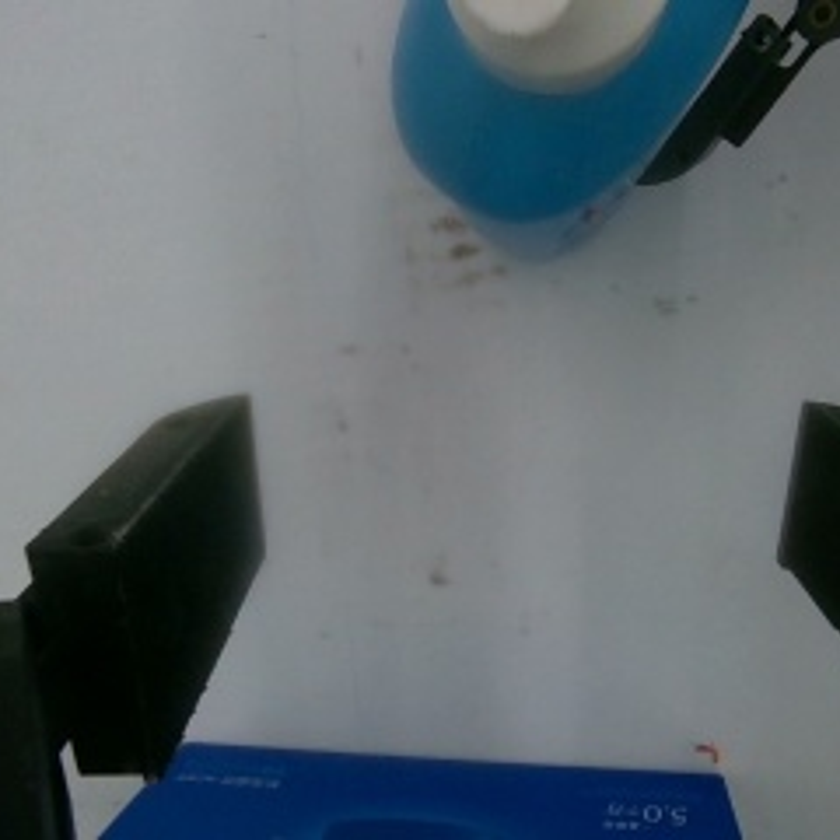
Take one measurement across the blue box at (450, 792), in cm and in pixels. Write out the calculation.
Actual size: about 24.2 cm
Edge pixels: (141, 792), (726, 792)
Size in pixels = 726 - 141 = 585 px
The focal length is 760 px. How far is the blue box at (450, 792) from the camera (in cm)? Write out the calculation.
Depth = focal length * actual size / size in pixels = 760 * 24.2 / 585 = 31.4 cm
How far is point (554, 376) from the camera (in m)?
0.299
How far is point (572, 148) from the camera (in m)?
0.128
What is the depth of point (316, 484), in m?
0.321
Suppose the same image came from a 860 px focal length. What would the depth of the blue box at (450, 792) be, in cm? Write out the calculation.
Depth = focal length * actual size / size in pixels = 860 * 24.2 / 585 = 35.6 cm
